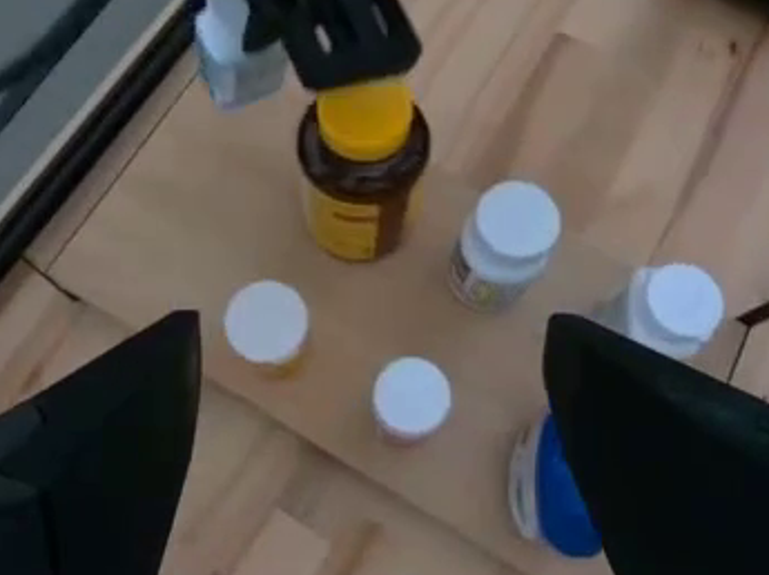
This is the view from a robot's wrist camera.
Operator: Counting pixel columns from the left edge, does the white cap at (x=264, y=322) sit in a lower-numbered column than the white-capped bottle at (x=665, y=313)?
Robot: Yes.
Operator: On a centred gripper, which side is a bumper pad against the white cap at (x=264, y=322) least needed, right or left?
Robot: Right.
Operator: To put the white-capped bottle at (x=665, y=313) at the image centre by sliding the object itself, should it move right or left?
Robot: Left.
